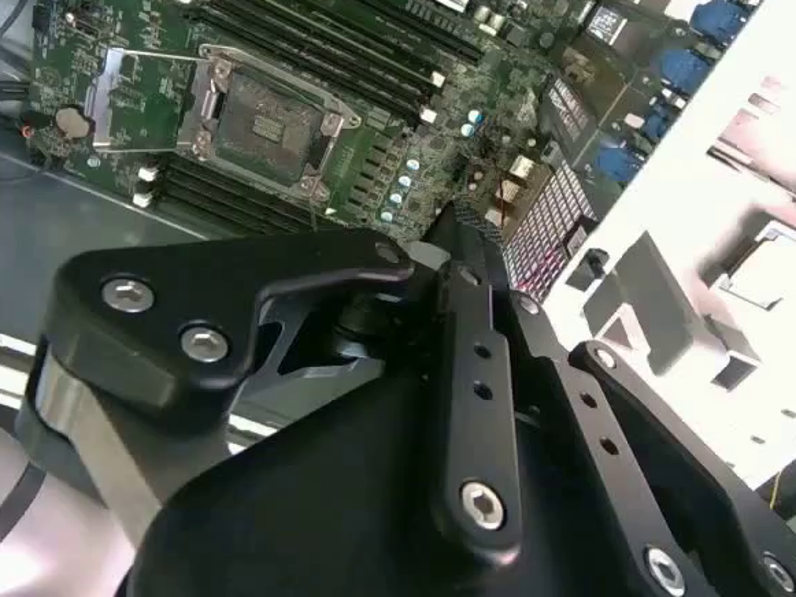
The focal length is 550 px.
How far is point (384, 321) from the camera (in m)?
0.114
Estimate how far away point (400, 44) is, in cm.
31.6
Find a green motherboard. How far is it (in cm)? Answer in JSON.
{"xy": [240, 86], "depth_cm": 32.8}
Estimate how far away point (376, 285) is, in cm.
11.0
